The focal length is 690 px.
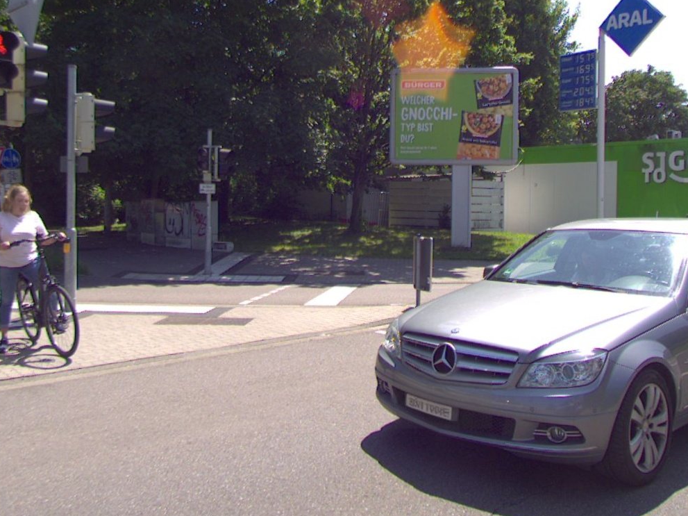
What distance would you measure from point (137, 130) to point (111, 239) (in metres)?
5.91

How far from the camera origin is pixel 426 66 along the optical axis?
24.8m

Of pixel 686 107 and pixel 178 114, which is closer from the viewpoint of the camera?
pixel 178 114

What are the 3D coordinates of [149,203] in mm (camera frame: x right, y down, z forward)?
(-6513, -1727, 22785)

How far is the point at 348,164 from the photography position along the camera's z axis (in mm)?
28257

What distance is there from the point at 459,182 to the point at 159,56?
31.6ft

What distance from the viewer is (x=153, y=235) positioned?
74.0ft

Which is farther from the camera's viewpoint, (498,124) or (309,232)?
(309,232)

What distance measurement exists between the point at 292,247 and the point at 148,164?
4.89m

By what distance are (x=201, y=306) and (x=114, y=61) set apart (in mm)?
11373

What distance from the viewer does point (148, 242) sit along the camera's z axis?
75.1ft

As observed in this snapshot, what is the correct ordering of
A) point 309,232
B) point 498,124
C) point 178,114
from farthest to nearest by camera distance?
point 309,232
point 498,124
point 178,114

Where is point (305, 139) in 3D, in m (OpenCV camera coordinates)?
(-1.08, -3.14, 18.85)

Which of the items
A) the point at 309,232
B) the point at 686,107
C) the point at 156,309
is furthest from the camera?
the point at 686,107

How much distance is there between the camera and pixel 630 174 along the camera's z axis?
82.7 feet

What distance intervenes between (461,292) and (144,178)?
16.9 metres

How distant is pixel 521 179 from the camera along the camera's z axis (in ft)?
94.2

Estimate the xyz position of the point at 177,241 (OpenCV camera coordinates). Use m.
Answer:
(-5.23, -0.51, 21.51)

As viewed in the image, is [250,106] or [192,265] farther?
[250,106]

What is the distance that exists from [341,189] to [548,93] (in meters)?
16.3

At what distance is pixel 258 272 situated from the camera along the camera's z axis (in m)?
16.8

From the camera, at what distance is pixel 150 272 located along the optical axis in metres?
17.0

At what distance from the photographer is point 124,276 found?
16.4 meters
